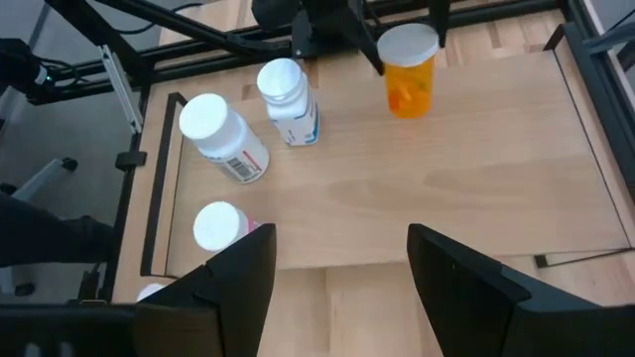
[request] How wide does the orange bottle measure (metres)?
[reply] Roughly 0.038 m.
